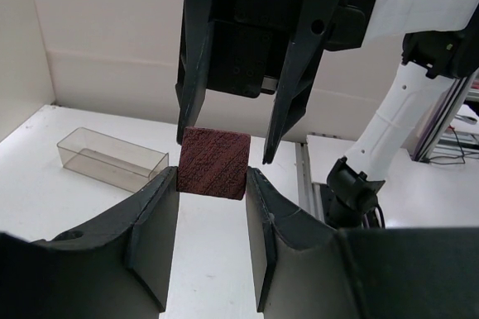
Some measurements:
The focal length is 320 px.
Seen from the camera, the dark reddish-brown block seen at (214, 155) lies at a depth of 142 millimeters.
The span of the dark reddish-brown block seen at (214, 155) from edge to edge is 29 millimeters.
